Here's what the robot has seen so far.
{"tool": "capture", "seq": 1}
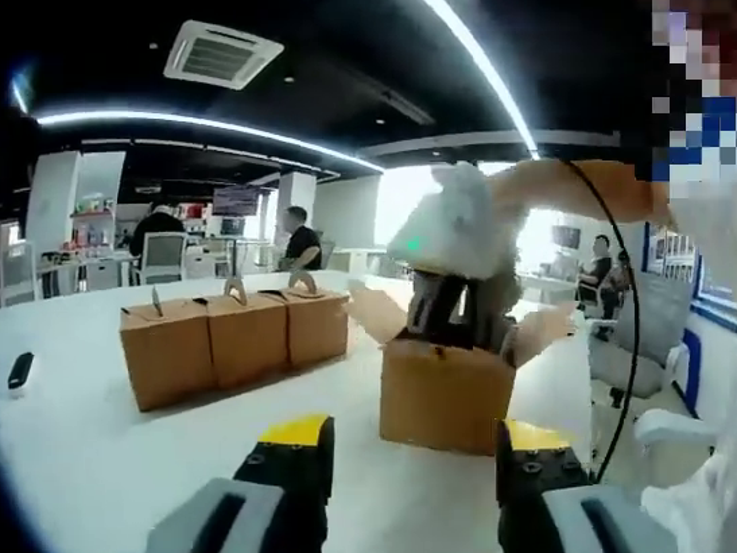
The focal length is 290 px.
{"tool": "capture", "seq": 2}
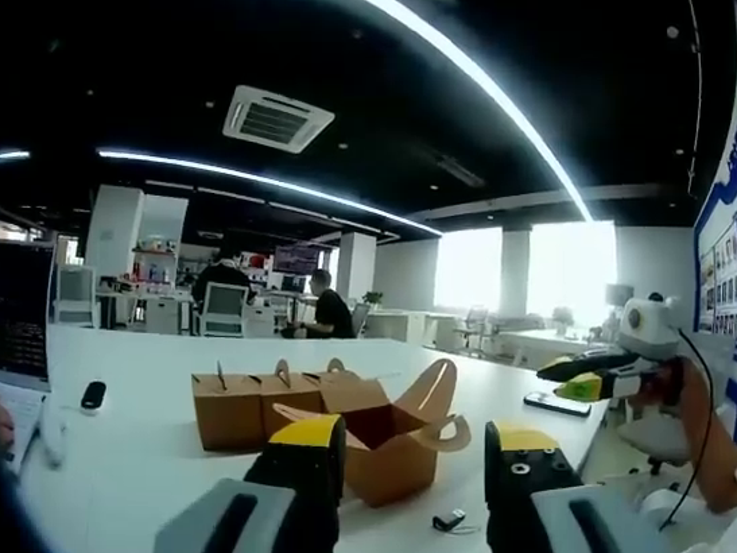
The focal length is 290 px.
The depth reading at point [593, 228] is 131.2 inches.
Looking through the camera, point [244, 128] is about 89.1 inches away.
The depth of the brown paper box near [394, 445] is 9.5 inches.
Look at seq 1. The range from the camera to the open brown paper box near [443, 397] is 7.2 inches.
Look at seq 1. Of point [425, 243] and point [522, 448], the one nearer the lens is point [522, 448].
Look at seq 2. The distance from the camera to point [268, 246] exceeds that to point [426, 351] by 193.8 inches.
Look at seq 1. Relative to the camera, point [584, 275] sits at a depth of 96.5 inches.
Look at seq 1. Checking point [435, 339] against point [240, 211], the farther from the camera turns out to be point [240, 211].
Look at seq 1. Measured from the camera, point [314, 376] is 12.3 inches away.
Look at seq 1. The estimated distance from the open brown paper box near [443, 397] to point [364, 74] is 125.8 inches.
